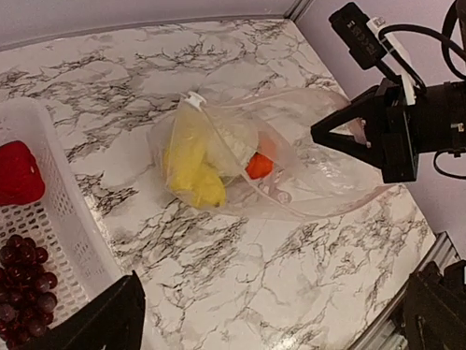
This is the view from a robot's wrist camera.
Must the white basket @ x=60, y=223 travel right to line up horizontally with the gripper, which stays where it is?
Yes
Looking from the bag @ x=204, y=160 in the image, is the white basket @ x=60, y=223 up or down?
Down
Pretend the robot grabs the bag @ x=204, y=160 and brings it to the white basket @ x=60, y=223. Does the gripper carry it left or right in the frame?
Left
